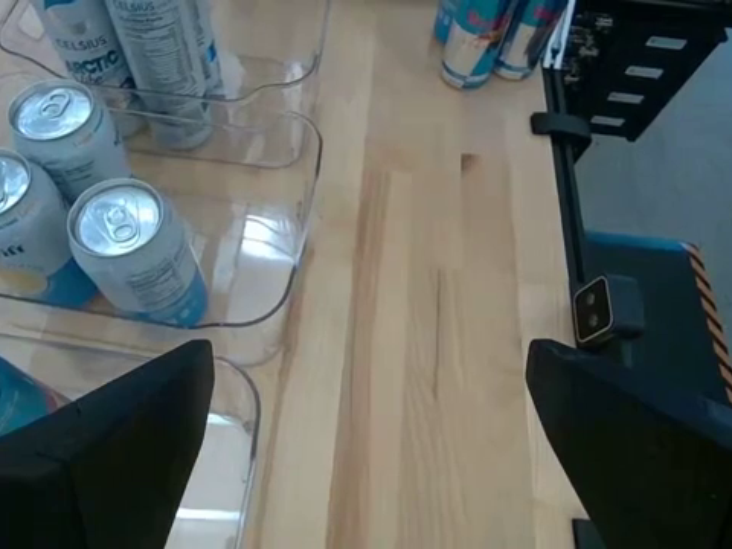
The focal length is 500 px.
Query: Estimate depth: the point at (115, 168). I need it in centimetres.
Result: Along the camera's viewing axis, the point at (115, 168) is 34.7 cm out.
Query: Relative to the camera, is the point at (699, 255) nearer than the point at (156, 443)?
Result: No
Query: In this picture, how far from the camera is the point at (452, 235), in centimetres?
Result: The distance between the lens and the point at (452, 235) is 44.5 cm.
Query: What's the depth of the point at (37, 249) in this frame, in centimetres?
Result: The point at (37, 249) is at a depth of 30.1 cm.
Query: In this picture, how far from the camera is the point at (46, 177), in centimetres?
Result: The point at (46, 177) lies at roughly 30.1 cm from the camera.
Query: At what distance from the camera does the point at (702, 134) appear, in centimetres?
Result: The point at (702, 134) appears at a camera distance of 180.9 cm.
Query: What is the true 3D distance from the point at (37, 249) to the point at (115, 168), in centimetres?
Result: The point at (37, 249) and the point at (115, 168) are 8.1 cm apart.
